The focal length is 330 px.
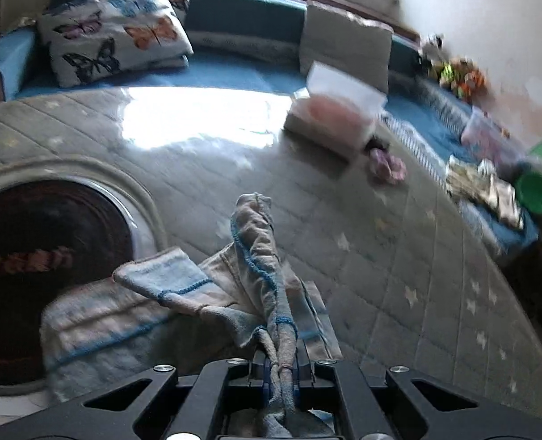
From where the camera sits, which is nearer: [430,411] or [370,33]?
[430,411]

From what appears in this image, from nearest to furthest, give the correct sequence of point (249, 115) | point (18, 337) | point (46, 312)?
point (18, 337) → point (46, 312) → point (249, 115)

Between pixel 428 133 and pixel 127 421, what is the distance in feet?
6.14

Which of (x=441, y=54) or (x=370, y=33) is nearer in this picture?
(x=370, y=33)

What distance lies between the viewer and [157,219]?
31.4cm

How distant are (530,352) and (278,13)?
6.122 feet

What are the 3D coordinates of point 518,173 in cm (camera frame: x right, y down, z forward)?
(132.2, -30.4, 142.4)

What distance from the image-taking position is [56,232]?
0.27 m

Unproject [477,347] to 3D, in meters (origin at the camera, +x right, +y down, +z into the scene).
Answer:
(0.239, 0.139, 0.309)

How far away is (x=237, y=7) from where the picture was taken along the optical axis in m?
1.52

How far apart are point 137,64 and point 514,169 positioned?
187.7 cm

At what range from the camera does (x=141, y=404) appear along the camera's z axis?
0.215 ft

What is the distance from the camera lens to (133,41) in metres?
1.18

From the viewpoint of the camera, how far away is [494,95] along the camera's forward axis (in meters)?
1.66

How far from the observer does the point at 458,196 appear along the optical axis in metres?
1.25

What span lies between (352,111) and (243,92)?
206mm

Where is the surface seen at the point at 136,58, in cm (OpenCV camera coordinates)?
(-56.2, -70.1, 121.1)

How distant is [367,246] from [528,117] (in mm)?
1872

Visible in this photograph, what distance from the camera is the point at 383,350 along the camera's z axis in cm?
27.7

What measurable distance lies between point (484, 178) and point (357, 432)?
1.65 metres

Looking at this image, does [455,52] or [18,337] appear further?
[455,52]

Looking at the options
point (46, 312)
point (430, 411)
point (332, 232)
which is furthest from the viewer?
point (332, 232)

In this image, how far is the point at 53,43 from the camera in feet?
3.40
